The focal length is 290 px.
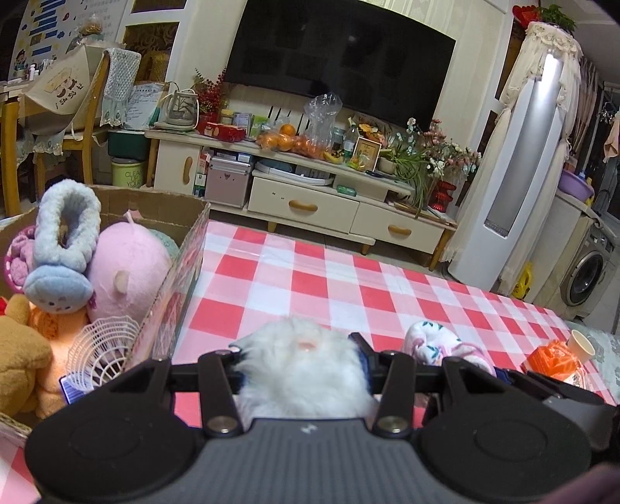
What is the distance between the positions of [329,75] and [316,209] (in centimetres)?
66.8

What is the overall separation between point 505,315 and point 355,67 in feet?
4.114

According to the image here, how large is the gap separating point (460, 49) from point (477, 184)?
786 mm

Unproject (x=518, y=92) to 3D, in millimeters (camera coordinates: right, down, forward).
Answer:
(1005, -858, 899)

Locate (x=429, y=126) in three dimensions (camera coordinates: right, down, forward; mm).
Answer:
(623, -741, 1252)

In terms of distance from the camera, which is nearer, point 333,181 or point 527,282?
point 333,181

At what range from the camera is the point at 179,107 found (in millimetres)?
1108

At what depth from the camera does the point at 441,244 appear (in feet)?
4.468

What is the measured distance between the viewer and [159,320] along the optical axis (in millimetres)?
154

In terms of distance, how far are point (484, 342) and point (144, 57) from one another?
185.4 centimetres

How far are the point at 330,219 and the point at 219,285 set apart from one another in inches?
39.95

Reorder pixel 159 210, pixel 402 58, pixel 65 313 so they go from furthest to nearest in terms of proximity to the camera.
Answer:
pixel 402 58, pixel 159 210, pixel 65 313

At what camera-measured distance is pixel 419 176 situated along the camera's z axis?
1268mm

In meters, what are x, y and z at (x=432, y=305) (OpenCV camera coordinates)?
(0.188, 0.052, 0.409)

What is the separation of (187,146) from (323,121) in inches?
23.70

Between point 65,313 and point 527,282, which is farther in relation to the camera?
point 527,282

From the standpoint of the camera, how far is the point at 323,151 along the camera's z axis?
1168mm

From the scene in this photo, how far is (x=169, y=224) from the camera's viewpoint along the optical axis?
292 mm

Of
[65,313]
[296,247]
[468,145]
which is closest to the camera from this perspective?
[65,313]

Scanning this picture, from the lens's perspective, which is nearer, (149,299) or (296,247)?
(149,299)

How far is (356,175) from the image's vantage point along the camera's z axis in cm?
119.3

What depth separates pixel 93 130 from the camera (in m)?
0.957

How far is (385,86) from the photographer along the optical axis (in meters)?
1.160
